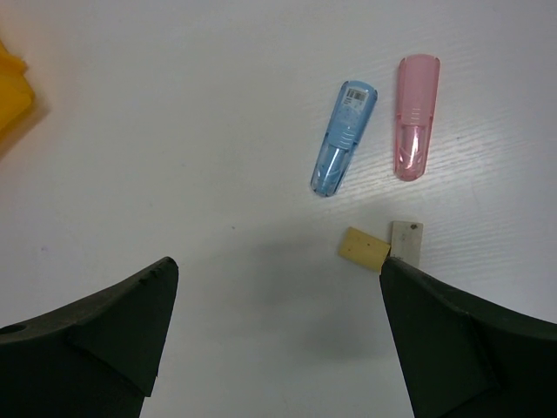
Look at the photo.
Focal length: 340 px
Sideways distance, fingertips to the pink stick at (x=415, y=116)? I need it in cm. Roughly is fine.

right: 9 centimeters

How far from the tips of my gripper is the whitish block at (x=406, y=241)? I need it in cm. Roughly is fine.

12 centimeters

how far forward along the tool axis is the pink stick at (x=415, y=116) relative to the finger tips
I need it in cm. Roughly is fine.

12 centimeters

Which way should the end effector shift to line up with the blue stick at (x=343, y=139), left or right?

right

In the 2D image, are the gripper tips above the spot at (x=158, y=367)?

yes

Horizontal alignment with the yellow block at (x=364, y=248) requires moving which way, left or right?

right

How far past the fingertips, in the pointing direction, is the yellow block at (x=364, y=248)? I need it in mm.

57 millimeters

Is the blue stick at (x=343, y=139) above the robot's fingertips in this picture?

yes

